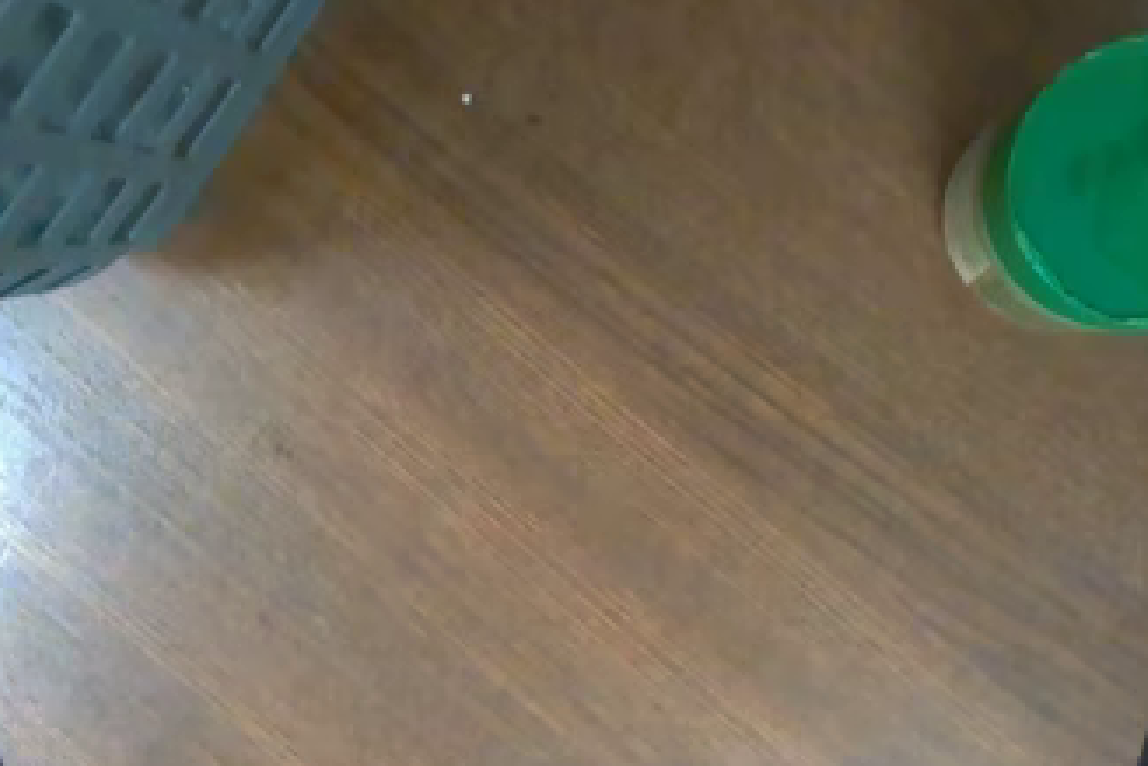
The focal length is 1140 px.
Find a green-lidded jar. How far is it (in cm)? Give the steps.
Pixel: (1125, 204)
Opposite edges: (1132, 40), (1132, 330)
Size in pixels = 330 - 40 = 290 px
Actual size ≈ 6.4 cm
Distance = focal length * actual size / size in pixels = 1140 * 6.4 / 290 = 25.2 cm
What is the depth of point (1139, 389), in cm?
33.5
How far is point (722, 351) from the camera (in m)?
0.352
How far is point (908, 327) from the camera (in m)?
0.344
